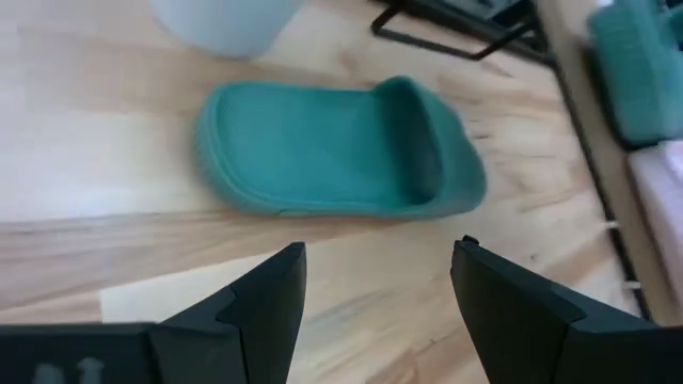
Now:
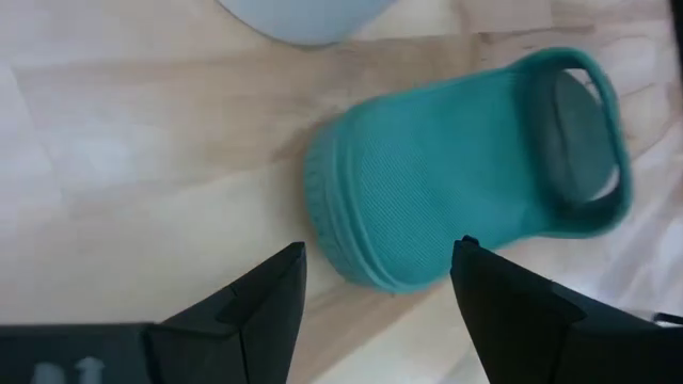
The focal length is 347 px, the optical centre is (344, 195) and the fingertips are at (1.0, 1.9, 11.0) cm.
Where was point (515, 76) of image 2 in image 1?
[374, 98]
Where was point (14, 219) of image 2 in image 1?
out of view
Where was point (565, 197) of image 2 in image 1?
[423, 187]
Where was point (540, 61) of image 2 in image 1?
[388, 87]
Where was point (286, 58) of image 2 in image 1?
[202, 60]
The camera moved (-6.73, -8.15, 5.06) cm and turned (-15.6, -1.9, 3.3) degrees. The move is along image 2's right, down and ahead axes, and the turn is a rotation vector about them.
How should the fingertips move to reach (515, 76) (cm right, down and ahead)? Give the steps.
Match in image 1: (374, 98)
Lens distortion: small
Without the rotation = (374, 98) rotated by (15.6, 1.9, -3.3) degrees = (381, -18)
Disparity in x = 381 − 515 = -134 px
Pixels from centre = 381 − 344 = 37 px
Depth = (focal length × move right − pixels from centre × move ahead) / disparity = (347 × (-6.73) − 37 × 5.06) / (-134) = (-2335.31 − 187.22) / (-134) = -2522.53 / (-134) = 18.8 cm
Right of the camera = (x − centre x) × depth / focal length = (515 − 344) × 18.8 / 347 = 9.3 cm
Down from the camera = (y − centre y) × depth / focal length = (76 − 195) × 18.8 / 347 = -6.4 cm
Offset = (right, down, depth) − fingertips = (9.3, -6.4, 18.8) − (1.0, 1.9, 11.0) = (8.3, -8.3, 7.8) cm
Between the fingers? no
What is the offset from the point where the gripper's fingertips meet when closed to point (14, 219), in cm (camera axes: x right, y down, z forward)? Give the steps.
Match in image 1: out of view, so can't triangulate
Depth by eye ≈ 9.0 cm
Right of the camera = (x − centre x) × depth / focal length = (14 − 344) × 9.0 / 347 = -8.6 cm
Down from the camera = (y − centre y) × depth / focal length = (219 − 195) × 9.0 / 347 = 0.6 cm
Offset = (right, down, depth) − fingertips = (-8.6, 0.6, 9.0) − (1.0, 1.9, 11.0) = (-9.6, -1.3, -2.0) cm
Between the fingers? no
